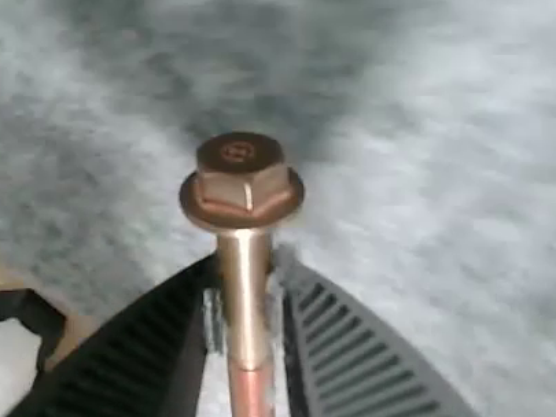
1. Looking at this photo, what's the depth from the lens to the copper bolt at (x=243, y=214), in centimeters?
10.7 cm.
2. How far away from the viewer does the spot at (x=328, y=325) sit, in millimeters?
110 mm.
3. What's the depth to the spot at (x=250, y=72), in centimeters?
12.0 cm.
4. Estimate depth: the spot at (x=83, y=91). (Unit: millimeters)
125 mm.
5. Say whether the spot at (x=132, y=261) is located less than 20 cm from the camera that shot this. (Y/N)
Y.
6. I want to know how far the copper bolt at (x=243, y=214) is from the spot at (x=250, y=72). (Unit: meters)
0.030 m.
